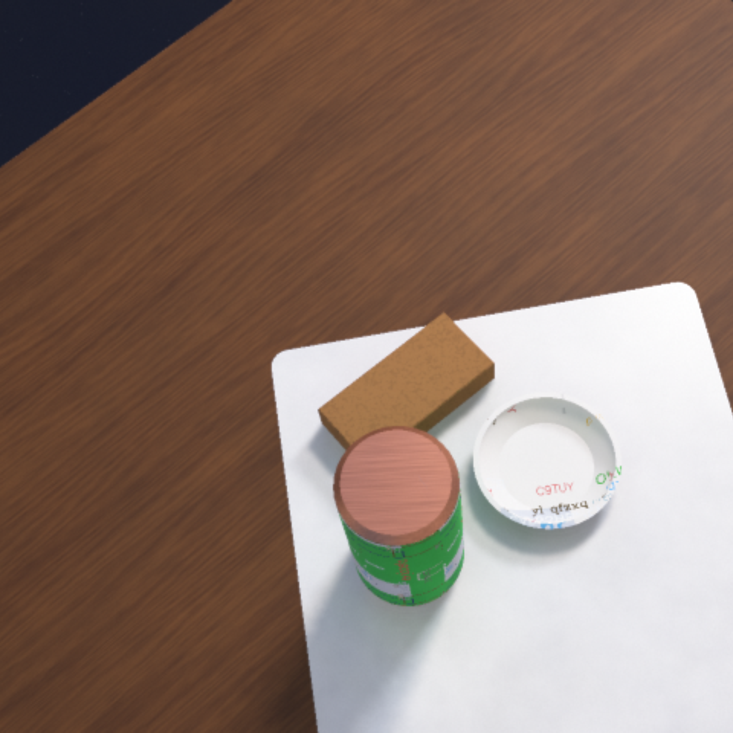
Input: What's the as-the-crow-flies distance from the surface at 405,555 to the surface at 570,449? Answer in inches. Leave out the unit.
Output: 6.6
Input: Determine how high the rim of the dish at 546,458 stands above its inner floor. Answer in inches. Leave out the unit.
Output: 0.5
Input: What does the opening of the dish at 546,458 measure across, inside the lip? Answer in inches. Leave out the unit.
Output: 3.2
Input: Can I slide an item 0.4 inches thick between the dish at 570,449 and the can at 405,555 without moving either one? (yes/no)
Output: Yes.
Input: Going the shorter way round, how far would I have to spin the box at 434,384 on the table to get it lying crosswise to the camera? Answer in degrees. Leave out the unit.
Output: 39
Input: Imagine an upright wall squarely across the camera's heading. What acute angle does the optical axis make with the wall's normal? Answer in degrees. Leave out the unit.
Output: 63
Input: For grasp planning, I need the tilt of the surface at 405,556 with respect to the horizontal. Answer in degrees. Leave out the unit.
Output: 90
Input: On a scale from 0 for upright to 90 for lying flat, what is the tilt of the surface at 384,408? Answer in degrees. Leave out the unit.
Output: 90
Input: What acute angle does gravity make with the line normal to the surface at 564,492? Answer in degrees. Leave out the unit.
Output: 0
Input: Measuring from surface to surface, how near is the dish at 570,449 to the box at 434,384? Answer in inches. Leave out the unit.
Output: 0.9
